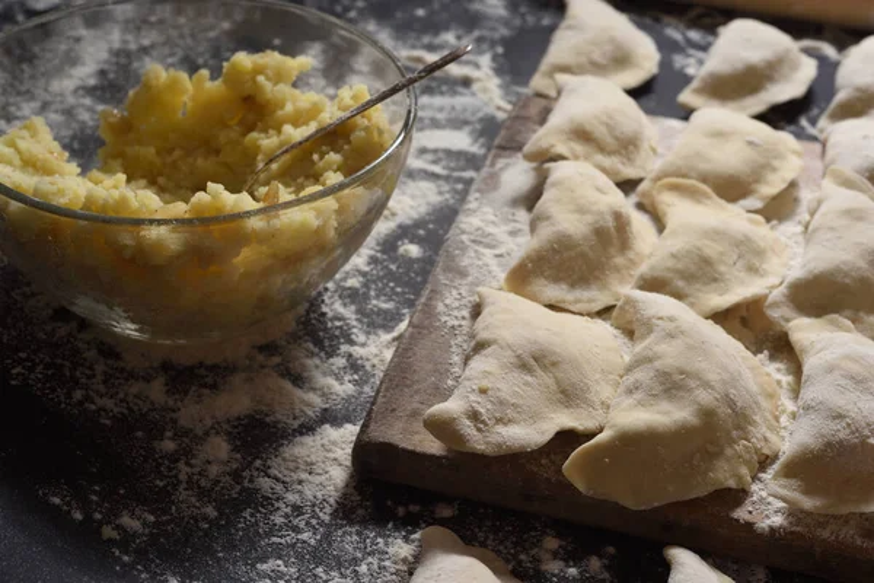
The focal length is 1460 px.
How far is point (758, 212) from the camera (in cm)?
67.6
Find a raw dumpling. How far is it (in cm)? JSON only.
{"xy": [678, 411], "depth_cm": 53.8}
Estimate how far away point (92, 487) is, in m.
0.554
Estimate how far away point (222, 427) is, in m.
0.579
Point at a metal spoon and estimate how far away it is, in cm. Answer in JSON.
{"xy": [363, 107], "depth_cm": 60.1}
